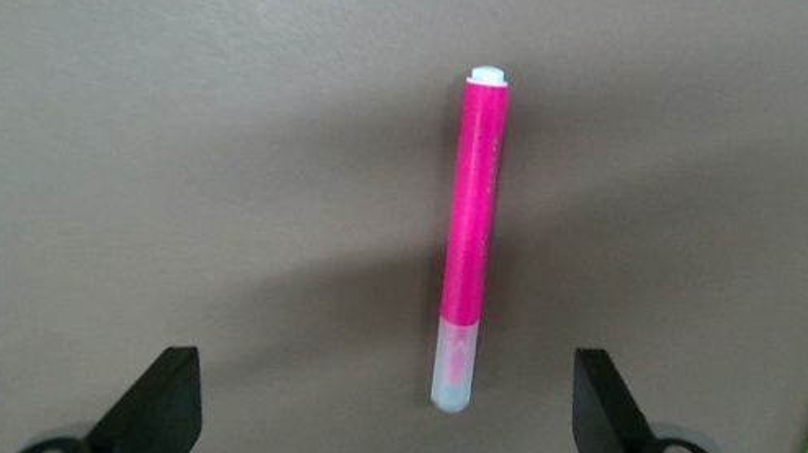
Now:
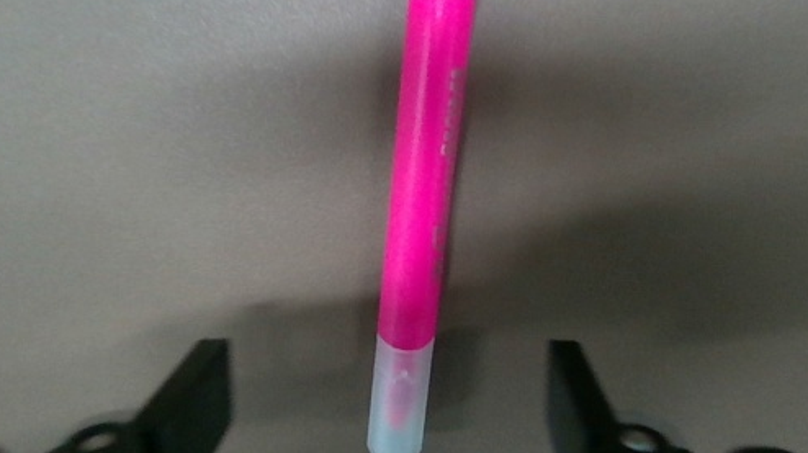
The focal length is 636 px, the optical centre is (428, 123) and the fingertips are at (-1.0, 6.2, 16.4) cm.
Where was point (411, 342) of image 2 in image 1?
[465, 321]
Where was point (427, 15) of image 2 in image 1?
[477, 103]
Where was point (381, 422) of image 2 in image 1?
[442, 379]
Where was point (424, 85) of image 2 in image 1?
[476, 150]
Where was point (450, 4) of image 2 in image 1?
[493, 96]
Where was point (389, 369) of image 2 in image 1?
[449, 340]
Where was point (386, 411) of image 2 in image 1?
[446, 371]
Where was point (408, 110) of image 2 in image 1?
[463, 169]
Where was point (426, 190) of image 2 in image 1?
[476, 221]
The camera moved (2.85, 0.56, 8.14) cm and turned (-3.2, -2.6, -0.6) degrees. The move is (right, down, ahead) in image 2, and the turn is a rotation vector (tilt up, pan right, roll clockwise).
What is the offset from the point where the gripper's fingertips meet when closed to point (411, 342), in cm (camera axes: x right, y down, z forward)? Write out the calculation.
In image 1: (465, 321)
Lens distortion: small
Corrected for the turn = (465, 321) rotated by (3.2, 2.6, 0.6) degrees = (491, 284)
Disparity in x = 491 − 411 = 80 px
Pixels from centre = 491 − 428 = 63 px
Depth = (focal length × move right − pixels from centre × move ahead) ÷ disparity = (636 × 2.85 − 63 × 8.14) ÷ 80 = (1812.6 − 512.82) ÷ 80 = 1299.78 ÷ 80 = 16.2 cm
Right of the camera = (x − centre x) × depth ÷ focal length = (411 − 428) × 16.2 ÷ 636 = -0.4 cm
Down from the camera = (y − centre y) × depth ÷ focal length = (342 − 123) × 16.2 ÷ 636 = 5.6 cm
From the fingertips = (right, down, depth) − fingertips = (-0.4, 5.6, 16.2) − (-1.0, 6.2, 16.4) = (0.6, -0.6, -0.2) cm
Between the fingers? yes
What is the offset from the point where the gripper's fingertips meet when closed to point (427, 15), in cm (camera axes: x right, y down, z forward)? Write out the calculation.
In image 1: (477, 103)
Lens distortion: small
Corrected for the turn = (477, 103) rotated by (3.2, 2.6, 0.6) degrees = (507, 68)
Disparity in x = 507 − 427 = 80 px
Pixels from centre = 507 − 428 = 79 px
Depth = (focal length × move right − pixels from centre × move ahead) ÷ disparity = (636 × 2.85 − 79 × 8.14) ÷ 80 = (1812.6 − 643.06) ÷ 80 = 1169.54 ÷ 80 = 14.6 cm
Right of the camera = (x − centre x) × depth ÷ focal length = (427 − 428) × 14.6 ÷ 636 = 0.0 cm
Down from the camera = (y − centre y) × depth ÷ focal length = (15 − 123) × 14.6 ÷ 636 = -2.5 cm
From the fingertips = (right, down, depth) − fingertips = (0.0, -2.5, 14.6) − (-1.0, 6.2, 16.4) = (1.0, -8.7, -1.8) cm
Between the fingers? no
